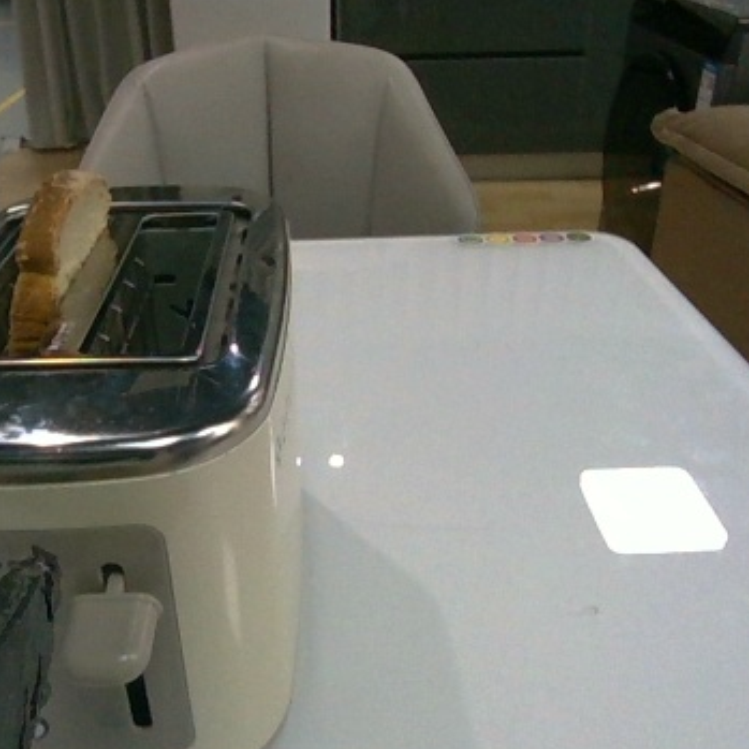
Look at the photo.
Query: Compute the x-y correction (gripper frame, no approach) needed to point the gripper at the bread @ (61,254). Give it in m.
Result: Left: 0.102 meters, down: 0.056 meters
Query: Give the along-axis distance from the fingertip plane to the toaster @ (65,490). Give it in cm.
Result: Around 12.2 centimeters
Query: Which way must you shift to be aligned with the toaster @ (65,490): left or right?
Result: Left
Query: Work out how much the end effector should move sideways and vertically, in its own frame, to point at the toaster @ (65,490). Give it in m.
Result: Left: 0.077 meters, down: 0.085 meters
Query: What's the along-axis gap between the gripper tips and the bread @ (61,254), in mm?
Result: Around 231 millimeters
